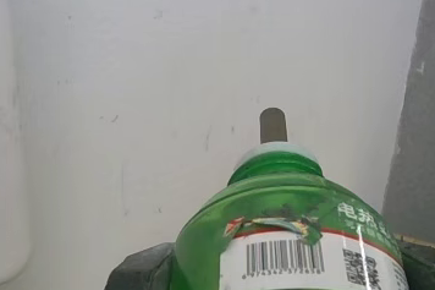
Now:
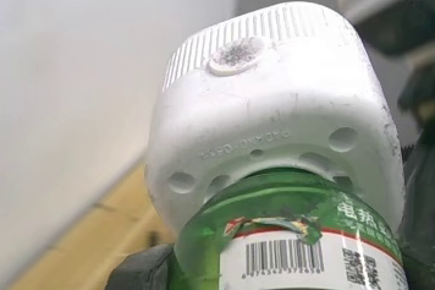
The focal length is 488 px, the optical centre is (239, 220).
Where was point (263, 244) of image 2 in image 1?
moved
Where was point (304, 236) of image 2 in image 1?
moved
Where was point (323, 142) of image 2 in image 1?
out of view
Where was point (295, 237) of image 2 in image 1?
moved
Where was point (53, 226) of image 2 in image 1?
out of view
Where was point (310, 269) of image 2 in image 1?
moved
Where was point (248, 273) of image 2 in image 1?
moved
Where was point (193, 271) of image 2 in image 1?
on the gripper
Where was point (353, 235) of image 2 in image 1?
on the gripper
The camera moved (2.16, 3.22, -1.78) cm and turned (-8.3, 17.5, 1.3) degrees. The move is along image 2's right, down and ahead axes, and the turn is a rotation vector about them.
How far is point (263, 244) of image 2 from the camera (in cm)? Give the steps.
Same point in image 1: it moved, so can't triangulate
Estimated depth ≈ 6.7 cm
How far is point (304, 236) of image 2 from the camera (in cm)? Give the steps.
Same point in image 1: it moved, so can't triangulate
Estimated depth ≈ 6.6 cm
